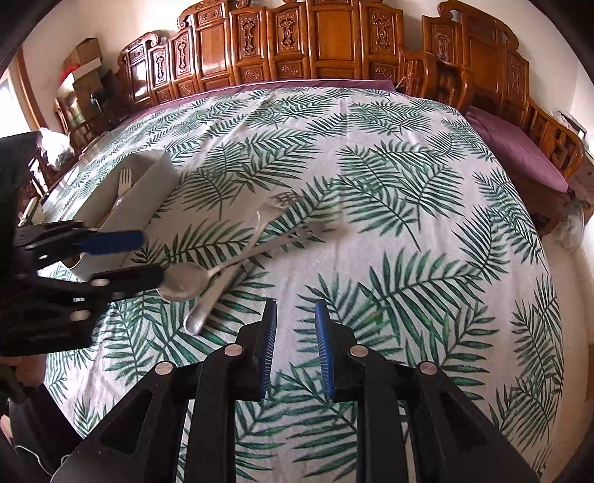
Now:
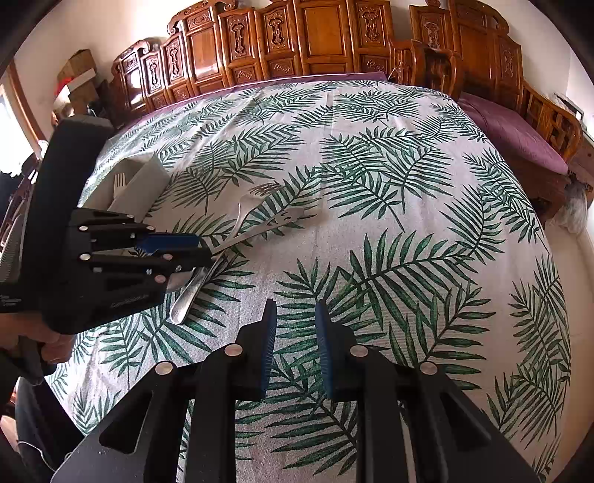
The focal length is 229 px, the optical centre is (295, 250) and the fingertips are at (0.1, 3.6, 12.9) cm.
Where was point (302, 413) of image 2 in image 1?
[324, 424]
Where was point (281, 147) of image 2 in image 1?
[297, 154]
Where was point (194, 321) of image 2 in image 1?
[211, 333]
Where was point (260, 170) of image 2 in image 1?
[276, 177]
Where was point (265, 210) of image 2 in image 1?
[284, 221]
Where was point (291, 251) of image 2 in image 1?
[312, 265]
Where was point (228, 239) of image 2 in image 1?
[247, 249]
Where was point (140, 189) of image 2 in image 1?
[149, 187]
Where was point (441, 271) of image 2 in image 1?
[452, 290]
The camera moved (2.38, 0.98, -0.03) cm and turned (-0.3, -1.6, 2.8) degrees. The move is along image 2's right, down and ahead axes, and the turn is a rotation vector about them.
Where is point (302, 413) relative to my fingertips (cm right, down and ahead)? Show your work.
Same point in image 1: (324, 424)
Lens distortion: too large to triangulate
Depth ≈ 12.2 cm
Right of the camera ≈ 0.5 cm
Down from the camera ≈ 10.6 cm
Offset = (right, down, depth) - fingertips = (0.5, 10.6, 12.2) - (0.1, 3.6, 12.9) = (0.4, 7.0, -0.7) cm
Would the fingertips close on that exact spot? no
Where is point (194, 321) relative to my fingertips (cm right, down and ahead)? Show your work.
Same point in image 1: (211, 333)
Lens distortion: too large to triangulate
Depth ≈ 17.0 cm
Right of the camera ≈ -8.4 cm
Down from the camera ≈ 5.9 cm
Offset = (right, down, depth) - fingertips = (-8.4, 5.9, 17.0) - (0.1, 3.6, 12.9) = (-8.5, 2.3, 4.1) cm
Would the fingertips close on that exact spot? no
